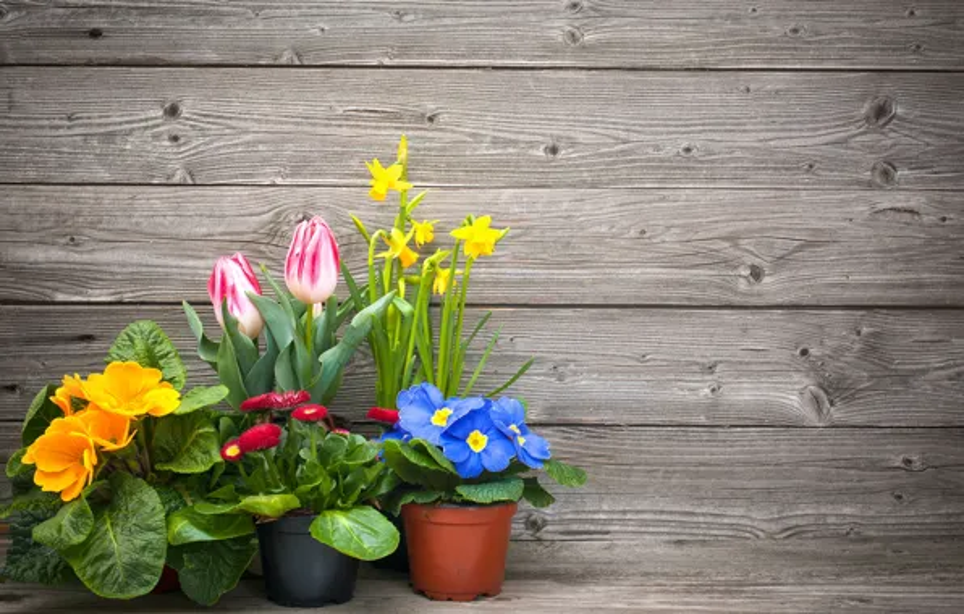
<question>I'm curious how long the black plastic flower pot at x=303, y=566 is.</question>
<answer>approximately 0.10 m</answer>
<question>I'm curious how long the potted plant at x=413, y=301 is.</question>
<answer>approximately 0.40 m</answer>
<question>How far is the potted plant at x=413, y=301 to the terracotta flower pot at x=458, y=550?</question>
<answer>approximately 0.27 m</answer>
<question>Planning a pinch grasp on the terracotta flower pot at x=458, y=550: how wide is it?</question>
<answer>approximately 0.09 m</answer>
